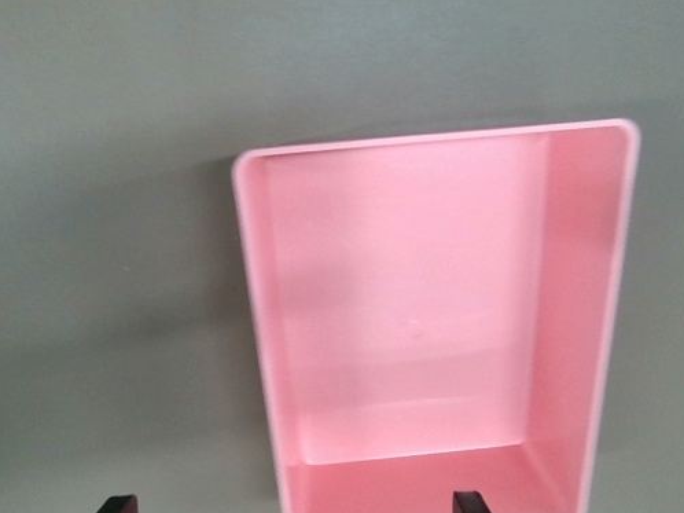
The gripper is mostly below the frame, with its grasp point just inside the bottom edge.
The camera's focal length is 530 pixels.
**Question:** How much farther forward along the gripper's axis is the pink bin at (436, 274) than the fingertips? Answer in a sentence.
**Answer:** That'd be 29.0 centimeters.

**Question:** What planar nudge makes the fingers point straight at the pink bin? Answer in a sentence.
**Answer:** Translate 10.1 centimeters right and 5.4 centimeters up.

